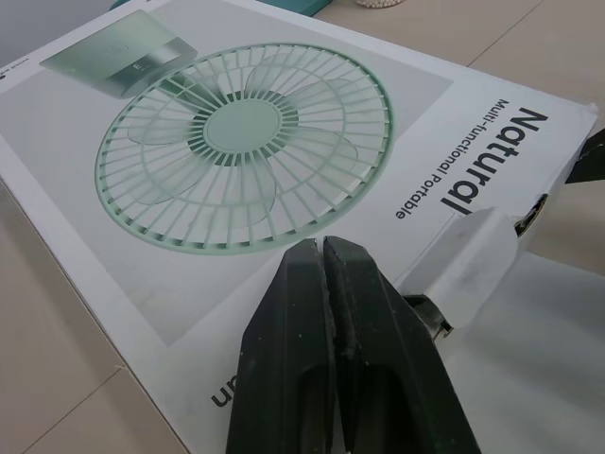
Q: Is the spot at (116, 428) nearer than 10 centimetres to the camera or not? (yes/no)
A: No
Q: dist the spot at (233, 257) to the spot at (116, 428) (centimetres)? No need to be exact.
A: 14 centimetres
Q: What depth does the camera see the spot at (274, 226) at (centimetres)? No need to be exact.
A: 11 centimetres
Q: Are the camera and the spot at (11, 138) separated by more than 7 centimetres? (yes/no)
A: Yes
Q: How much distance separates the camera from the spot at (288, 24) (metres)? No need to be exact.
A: 0.17 metres
